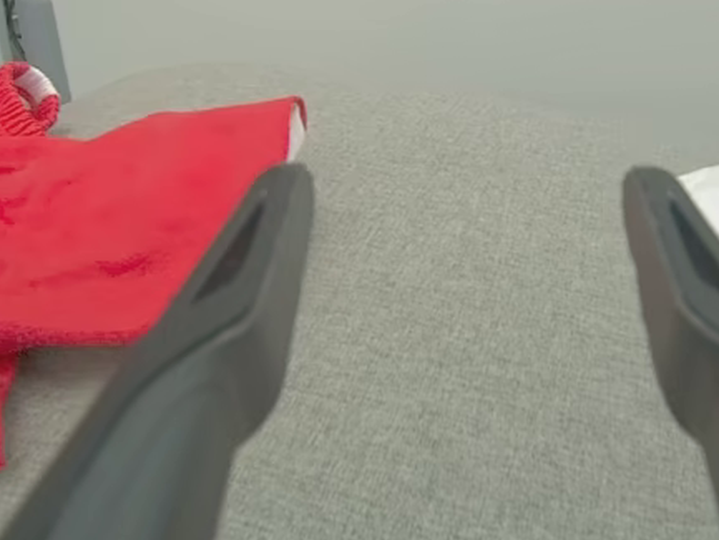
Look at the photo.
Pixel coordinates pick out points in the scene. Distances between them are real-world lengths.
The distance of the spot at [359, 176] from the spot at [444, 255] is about 2.8 inches.
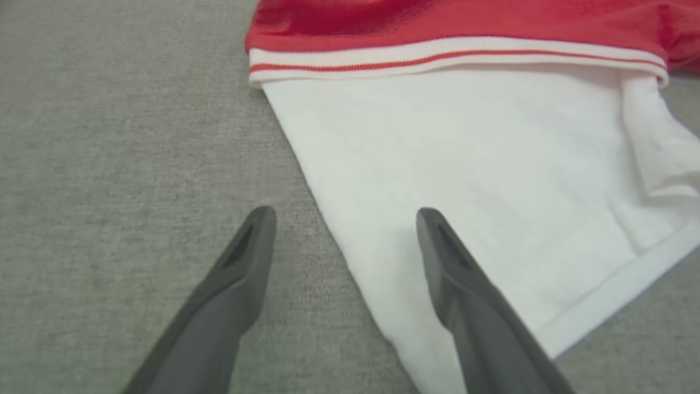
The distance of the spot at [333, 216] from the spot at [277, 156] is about 1.3 inches.
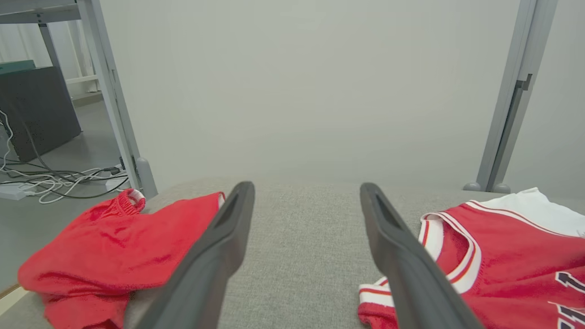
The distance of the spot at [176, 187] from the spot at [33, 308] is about 10.1 inches.
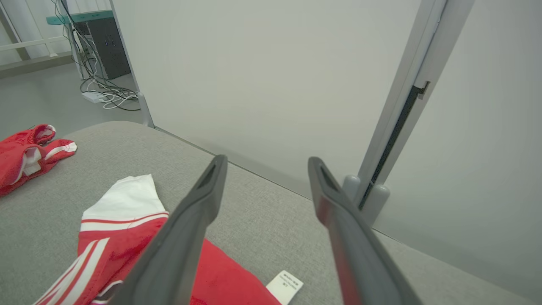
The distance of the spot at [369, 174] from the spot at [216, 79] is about 20.0 inches.
